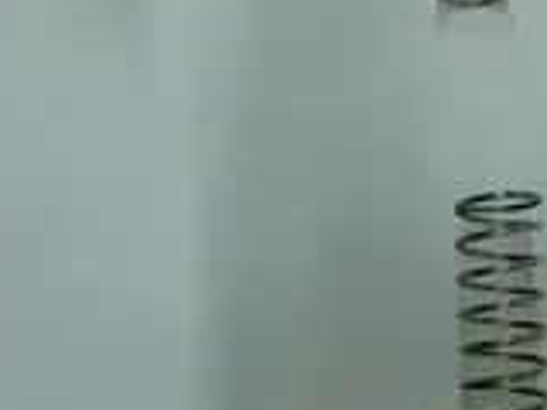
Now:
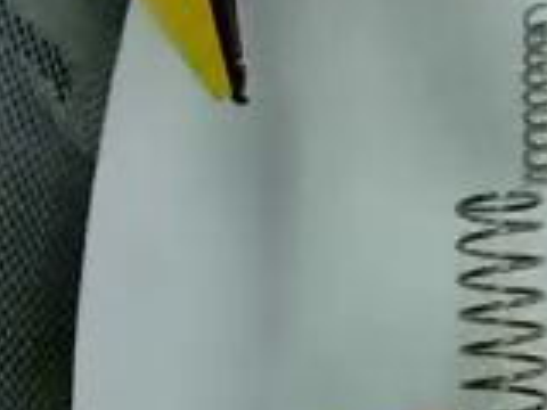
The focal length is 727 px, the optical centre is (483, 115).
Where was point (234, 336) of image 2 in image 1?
[91, 227]
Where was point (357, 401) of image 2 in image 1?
[236, 301]
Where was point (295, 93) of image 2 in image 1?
out of view
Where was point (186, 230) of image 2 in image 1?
[41, 103]
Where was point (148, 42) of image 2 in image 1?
out of view
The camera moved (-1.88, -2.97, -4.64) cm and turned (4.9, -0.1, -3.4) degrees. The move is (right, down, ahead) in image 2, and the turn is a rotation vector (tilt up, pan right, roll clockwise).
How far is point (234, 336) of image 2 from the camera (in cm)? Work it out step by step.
Same point in image 1: (91, 227)
Lens distortion: too large to triangulate
Estimated depth ≈ 18.7 cm
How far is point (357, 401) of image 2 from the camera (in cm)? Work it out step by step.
Same point in image 1: (236, 301)
Lens distortion: too large to triangulate
Estimated depth ≈ 18.1 cm
